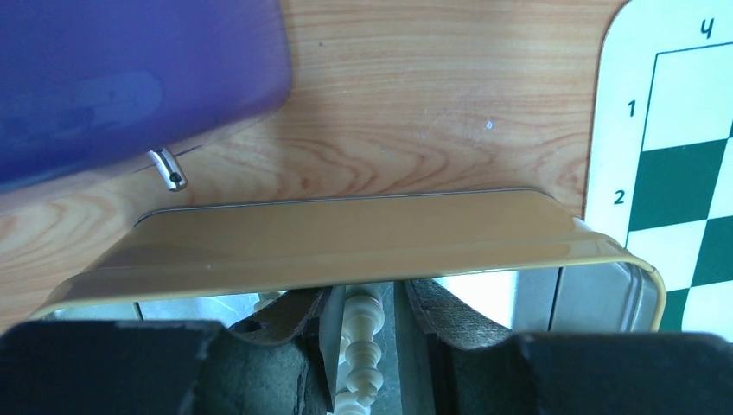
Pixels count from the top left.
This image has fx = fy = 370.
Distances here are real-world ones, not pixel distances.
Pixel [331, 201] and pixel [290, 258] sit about 1.7 in from each other.
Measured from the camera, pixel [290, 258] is 4.3 in away.
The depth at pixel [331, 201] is 5.8 in.
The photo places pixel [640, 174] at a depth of 6.2 in.
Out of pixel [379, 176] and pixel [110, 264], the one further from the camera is pixel [379, 176].
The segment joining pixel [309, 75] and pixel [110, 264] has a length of 3.4 in.
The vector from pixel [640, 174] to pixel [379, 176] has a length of 4.4 in.
